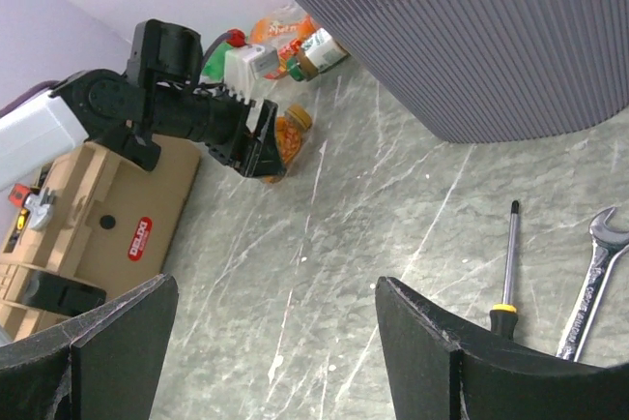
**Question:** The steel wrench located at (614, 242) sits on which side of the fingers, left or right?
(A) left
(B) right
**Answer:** B

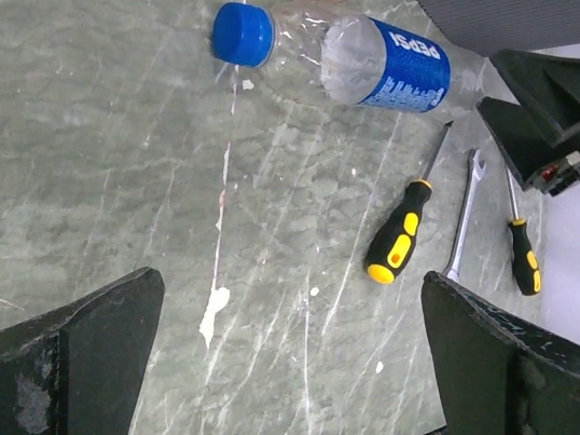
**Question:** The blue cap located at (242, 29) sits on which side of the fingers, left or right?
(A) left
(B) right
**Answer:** A

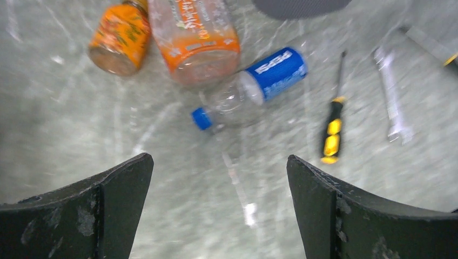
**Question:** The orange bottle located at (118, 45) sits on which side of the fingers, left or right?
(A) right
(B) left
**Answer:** B

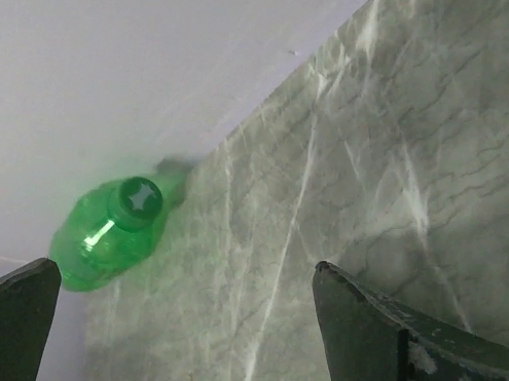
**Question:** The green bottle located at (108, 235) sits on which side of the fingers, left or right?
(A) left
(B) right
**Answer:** A

